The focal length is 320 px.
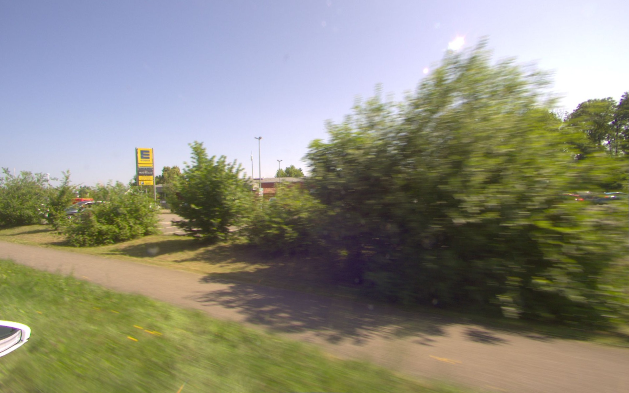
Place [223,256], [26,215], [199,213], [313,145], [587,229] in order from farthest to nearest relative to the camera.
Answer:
[26,215] → [199,213] → [223,256] → [313,145] → [587,229]

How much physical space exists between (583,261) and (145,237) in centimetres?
1500

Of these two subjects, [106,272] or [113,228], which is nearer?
[106,272]

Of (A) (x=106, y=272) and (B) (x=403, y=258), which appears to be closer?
(B) (x=403, y=258)

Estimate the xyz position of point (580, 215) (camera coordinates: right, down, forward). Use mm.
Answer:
(3510, 172, 4248)

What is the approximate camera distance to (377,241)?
5881 mm

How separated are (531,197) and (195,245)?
10376mm

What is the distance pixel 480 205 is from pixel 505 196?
2.23ft

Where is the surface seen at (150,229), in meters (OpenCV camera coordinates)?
(-7.77, 1.24, 15.23)

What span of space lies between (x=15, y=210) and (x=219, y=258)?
22.1 meters

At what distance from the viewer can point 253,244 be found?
1092cm

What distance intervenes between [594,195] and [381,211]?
319 centimetres

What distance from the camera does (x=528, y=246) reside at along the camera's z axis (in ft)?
15.9

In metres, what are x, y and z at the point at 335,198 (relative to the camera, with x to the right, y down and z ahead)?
(0.43, -0.07, 6.83)

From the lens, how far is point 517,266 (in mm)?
4850

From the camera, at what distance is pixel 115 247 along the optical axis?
12611 millimetres

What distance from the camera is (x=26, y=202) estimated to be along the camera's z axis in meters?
22.3

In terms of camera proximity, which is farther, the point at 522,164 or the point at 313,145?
the point at 313,145

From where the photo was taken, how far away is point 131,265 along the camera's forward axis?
8549mm

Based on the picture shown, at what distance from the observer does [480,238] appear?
179 inches

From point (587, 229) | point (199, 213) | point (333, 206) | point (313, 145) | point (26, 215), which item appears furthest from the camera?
point (26, 215)

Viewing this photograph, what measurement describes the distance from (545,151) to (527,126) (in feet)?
6.67

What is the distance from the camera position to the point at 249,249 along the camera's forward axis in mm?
10480
